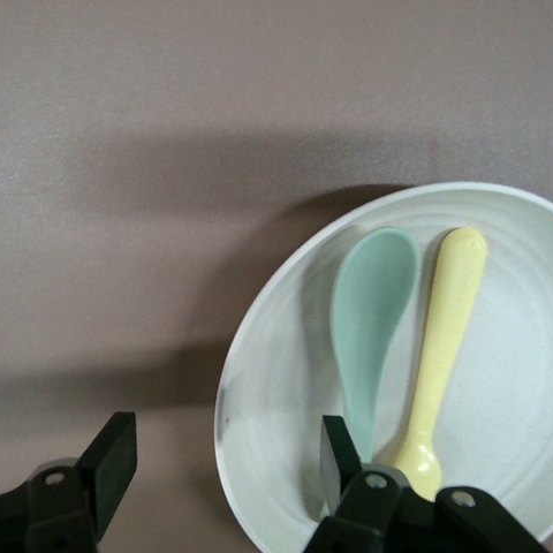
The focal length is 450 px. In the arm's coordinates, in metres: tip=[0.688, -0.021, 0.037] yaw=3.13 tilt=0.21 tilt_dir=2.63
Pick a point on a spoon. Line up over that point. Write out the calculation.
Spoon: pixel (463, 250)
Going straight down, the gripper lands at: (221, 424)
Error right in the image ≈ 0.111 m
Error up in the image ≈ 0.066 m
Image right, in the arm's axes = (cos(yaw), sin(yaw)) = (cos(3.13), sin(3.13)) = (-1.000, 0.012)
Image up, in the arm's axes = (-sin(yaw), cos(yaw)) = (-0.012, -1.000)
Move = error right × image right + error up × image up = 0.111 × (-1.000, 0.012) + 0.066 × (-0.012, -1.000) = (-0.112, -0.065) m
New position = tip + move = (0.688, -0.021) + (-0.112, -0.065) = (0.576, -0.086) m
Length of the move = √((-0.112)² + (-0.065)²) = 0.129 m
Lined up before the move (within 0.02 m)? 0.129 ≥ 0.02, so no
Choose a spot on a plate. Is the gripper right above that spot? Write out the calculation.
Plate: pixel (530, 423)
Going straight down, the gripper lands at: (221, 424)
Error right in the image ≈ 0.165 m
Error up in the image ≈ -0.029 m
Image right, in the arm's axes = (cos(yaw), sin(yaw)) = (cos(3.13), sin(3.13)) = (-1.000, 0.012)
Image up, in the arm's axes = (-sin(yaw), cos(yaw)) = (-0.012, -1.000)
Move = error right × image right + error up × image up = 0.165 × (-1.000, 0.012) + (-0.029) × (-0.012, -1.000) = (-0.165, 0.031) m
New position = tip + move = (0.688, -0.021) + (-0.165, 0.031) = (0.523, 0.010) m
Length of the move = √((-0.165)² + 0.031²) = 0.168 m
Lined up (within 0.02 m)? 0.168 ≥ 0.02, so no
